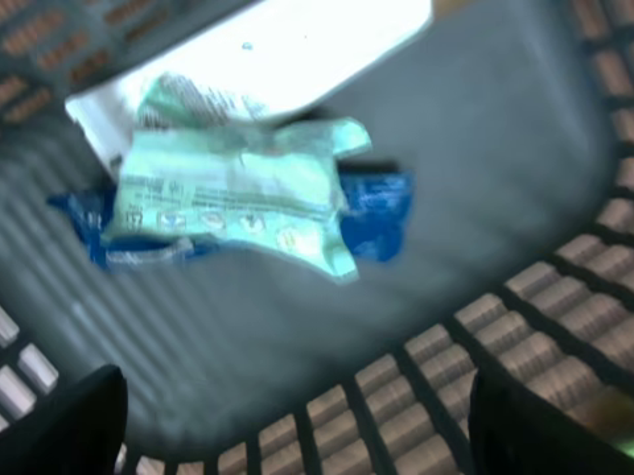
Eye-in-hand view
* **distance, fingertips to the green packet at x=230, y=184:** 11.2 cm
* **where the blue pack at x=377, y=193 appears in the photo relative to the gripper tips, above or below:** above
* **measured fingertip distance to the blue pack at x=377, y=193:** 15.6 cm
